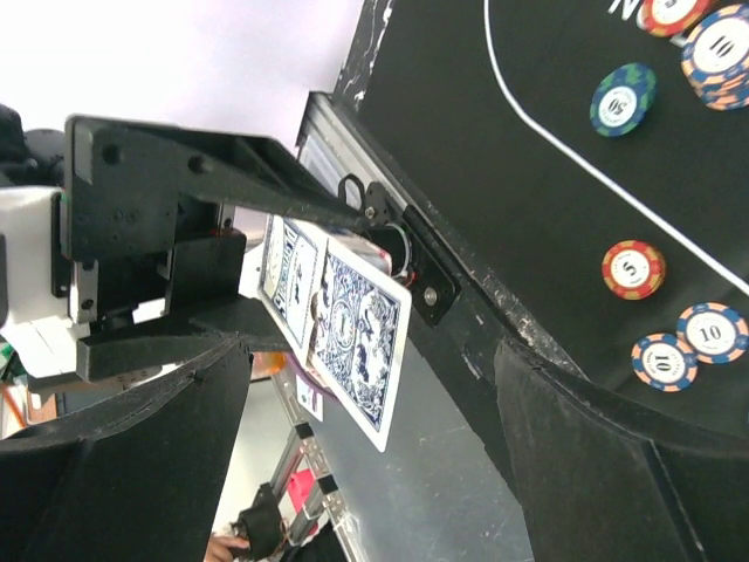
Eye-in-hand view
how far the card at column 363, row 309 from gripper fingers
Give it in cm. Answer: About 3.4 cm straight-line.
